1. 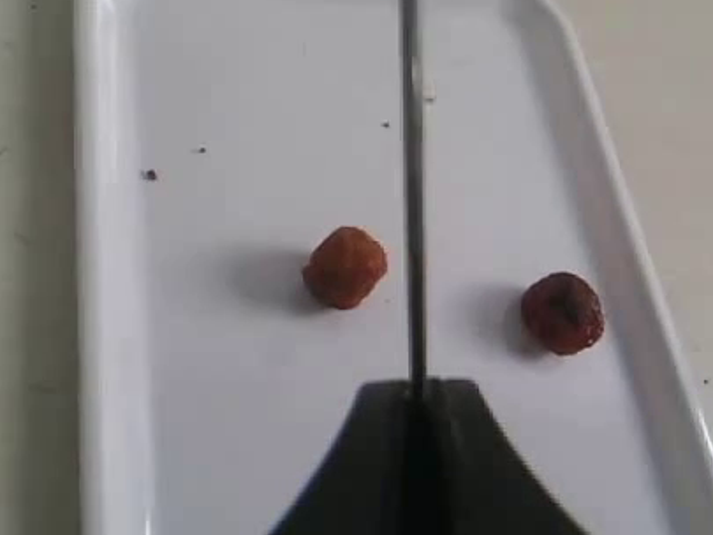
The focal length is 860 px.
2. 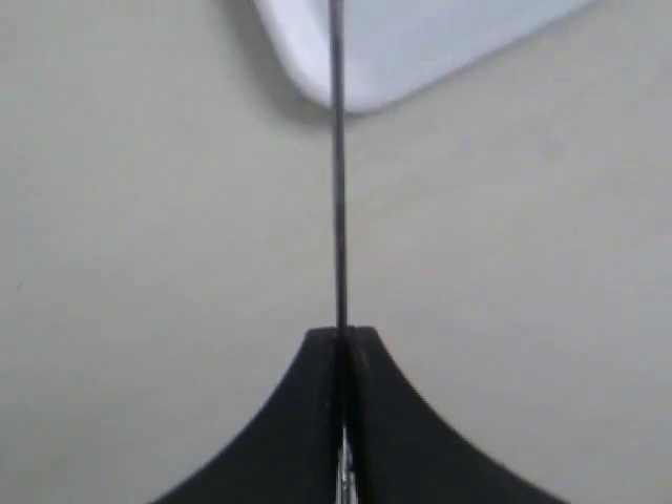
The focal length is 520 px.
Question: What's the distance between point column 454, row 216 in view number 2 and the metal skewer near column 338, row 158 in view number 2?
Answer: Around 52mm, point to point.

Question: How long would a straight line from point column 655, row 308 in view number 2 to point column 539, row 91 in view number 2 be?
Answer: roughly 95mm

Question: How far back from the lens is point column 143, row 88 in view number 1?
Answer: That's 291mm.

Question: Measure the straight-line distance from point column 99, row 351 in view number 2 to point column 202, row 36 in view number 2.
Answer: Estimated: 144mm.

